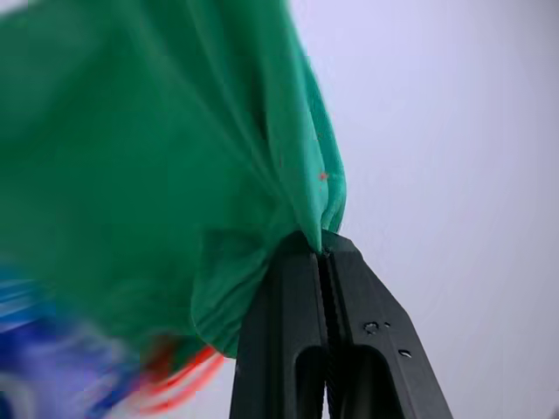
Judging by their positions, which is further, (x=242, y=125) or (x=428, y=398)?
(x=242, y=125)

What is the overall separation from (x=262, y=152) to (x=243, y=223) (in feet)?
0.102

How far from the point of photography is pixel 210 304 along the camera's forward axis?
3.71 inches

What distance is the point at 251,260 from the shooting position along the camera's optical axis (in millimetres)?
98

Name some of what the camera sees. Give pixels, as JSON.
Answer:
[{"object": "teal-green shorts", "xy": [165, 165]}]

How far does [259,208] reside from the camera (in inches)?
4.17

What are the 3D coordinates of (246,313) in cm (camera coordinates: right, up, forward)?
(-0.6, -2.1, 6.8)

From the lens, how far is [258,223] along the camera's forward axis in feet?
0.353

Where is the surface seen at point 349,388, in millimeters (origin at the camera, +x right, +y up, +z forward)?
(13, -32, 61)

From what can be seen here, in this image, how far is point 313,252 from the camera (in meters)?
0.082

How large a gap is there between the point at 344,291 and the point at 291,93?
0.142ft

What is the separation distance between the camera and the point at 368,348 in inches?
2.37

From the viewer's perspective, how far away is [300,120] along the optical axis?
7.6 centimetres

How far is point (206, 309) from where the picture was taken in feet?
0.310

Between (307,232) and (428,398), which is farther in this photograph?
(307,232)

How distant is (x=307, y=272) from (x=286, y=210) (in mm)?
26
